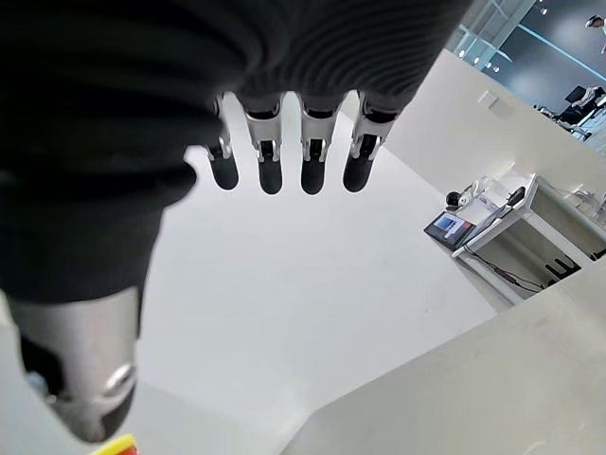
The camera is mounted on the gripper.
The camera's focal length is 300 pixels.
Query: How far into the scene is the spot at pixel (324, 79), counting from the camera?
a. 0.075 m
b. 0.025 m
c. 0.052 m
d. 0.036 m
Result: a. 0.075 m
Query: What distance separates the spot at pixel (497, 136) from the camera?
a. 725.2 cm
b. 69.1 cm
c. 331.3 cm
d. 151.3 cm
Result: d. 151.3 cm
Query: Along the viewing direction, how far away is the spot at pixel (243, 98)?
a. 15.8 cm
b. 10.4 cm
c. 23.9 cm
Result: b. 10.4 cm
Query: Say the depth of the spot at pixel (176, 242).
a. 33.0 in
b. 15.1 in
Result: a. 33.0 in
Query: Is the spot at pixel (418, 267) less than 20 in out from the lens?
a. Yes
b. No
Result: b. No
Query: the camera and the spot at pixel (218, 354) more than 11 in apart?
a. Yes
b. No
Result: a. Yes
